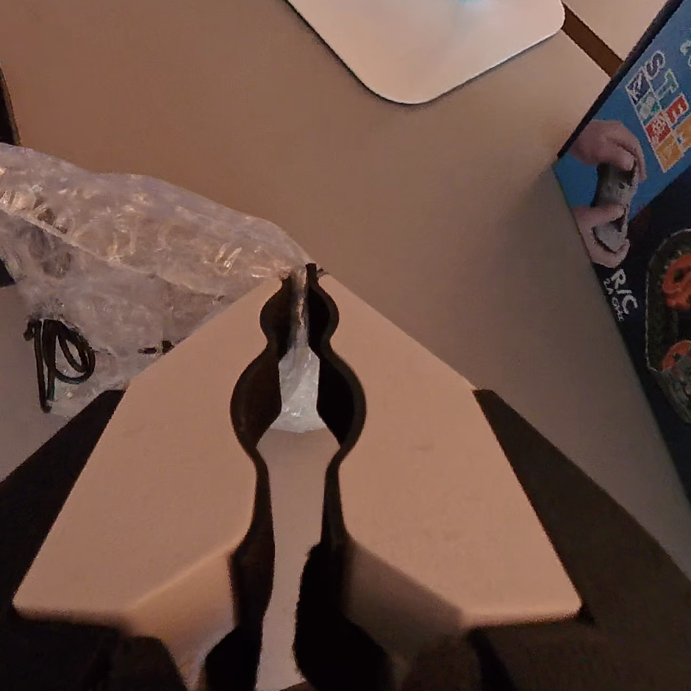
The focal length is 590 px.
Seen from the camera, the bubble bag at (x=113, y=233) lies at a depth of 13.9 cm.
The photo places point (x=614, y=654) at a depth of 6.3 cm.
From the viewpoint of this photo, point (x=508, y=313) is 30.1 cm away.
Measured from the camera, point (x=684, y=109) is 25.4 cm away.
